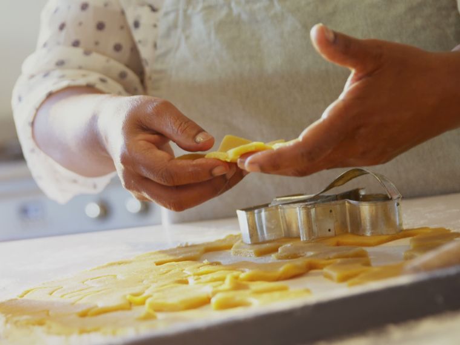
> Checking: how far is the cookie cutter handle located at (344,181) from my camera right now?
81.7 centimeters.
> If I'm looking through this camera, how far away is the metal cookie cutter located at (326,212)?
79.7 centimeters.
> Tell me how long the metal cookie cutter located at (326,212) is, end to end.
11.8 centimeters.
